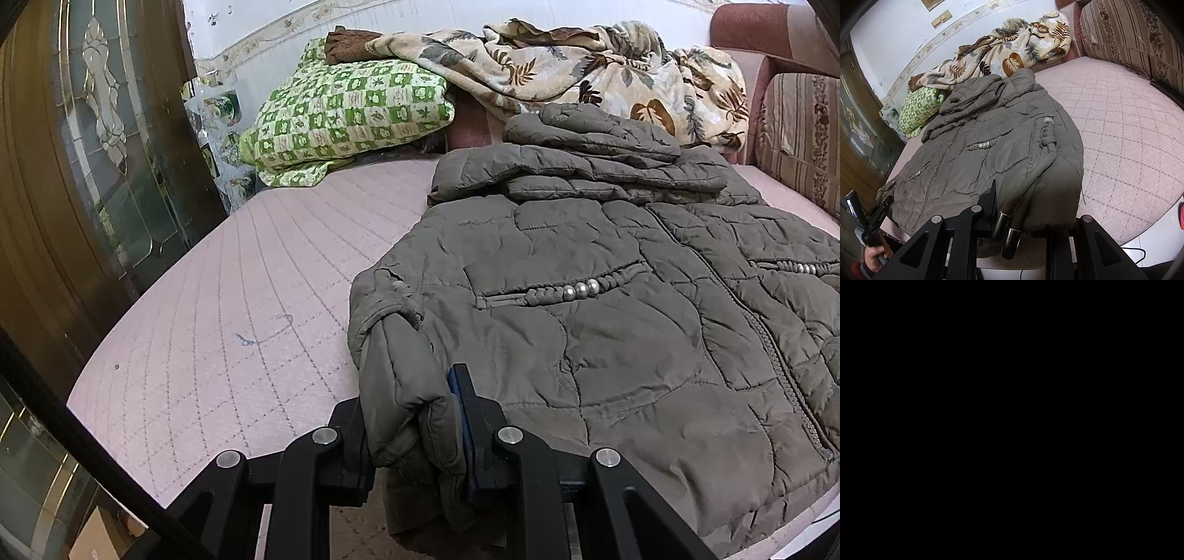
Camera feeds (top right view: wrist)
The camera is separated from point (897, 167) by 59 centimetres.
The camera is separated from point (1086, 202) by 12 centimetres.
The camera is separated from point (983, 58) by 58 centimetres.
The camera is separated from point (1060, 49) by 46 centimetres.
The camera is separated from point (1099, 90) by 25 centimetres.
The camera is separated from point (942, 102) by 67 centimetres.
